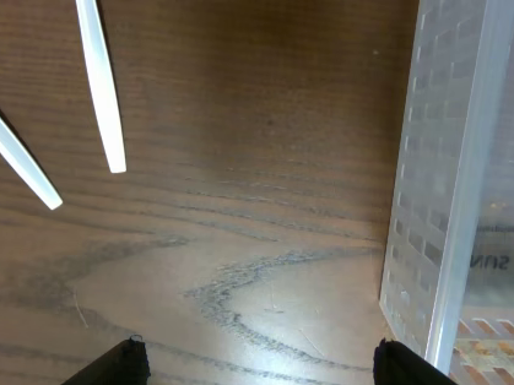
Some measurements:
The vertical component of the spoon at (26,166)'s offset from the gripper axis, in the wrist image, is 0.009 meters up.
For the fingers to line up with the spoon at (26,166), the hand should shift 0.116 meters to the left.
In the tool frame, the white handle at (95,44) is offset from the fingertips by 0.076 meters to the left, 0.065 meters up and 0.134 meters forward.
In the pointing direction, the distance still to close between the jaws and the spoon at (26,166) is 0.121 meters.
